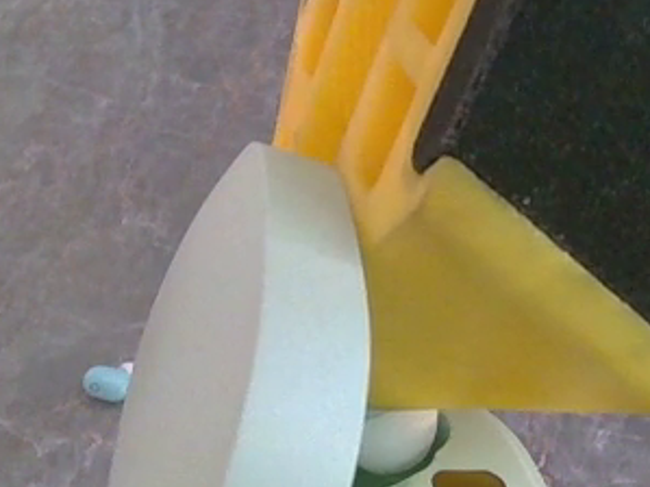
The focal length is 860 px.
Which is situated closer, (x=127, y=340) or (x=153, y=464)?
(x=153, y=464)

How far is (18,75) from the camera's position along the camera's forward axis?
0.59 metres

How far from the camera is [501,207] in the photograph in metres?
0.06

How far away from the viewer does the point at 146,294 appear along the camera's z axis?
1.498ft

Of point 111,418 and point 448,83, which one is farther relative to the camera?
point 111,418

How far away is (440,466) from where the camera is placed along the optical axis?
0.09m

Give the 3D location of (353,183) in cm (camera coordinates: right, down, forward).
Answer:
(0.3, -0.5, 7.6)

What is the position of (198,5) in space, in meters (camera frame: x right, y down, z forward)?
(-0.096, -0.181, 0.684)

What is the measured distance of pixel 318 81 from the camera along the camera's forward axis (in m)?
0.10

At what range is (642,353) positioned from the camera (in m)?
0.07

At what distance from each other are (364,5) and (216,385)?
0.05 meters

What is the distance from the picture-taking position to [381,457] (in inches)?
3.55

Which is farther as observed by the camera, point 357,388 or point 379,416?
point 379,416

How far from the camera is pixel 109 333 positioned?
1.425 ft

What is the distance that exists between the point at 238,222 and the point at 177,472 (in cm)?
2.2

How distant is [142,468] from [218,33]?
60.5cm

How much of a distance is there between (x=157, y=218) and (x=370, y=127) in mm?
436

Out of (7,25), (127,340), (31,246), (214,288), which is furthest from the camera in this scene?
(7,25)

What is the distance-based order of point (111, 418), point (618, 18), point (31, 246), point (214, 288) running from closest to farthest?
1. point (618, 18)
2. point (214, 288)
3. point (111, 418)
4. point (31, 246)

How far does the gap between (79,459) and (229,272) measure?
1.103ft

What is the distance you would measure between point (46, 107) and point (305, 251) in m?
0.54

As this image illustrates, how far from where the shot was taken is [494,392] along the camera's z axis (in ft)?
0.27

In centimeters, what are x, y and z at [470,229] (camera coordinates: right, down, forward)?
(1.1, -0.1, 6.2)
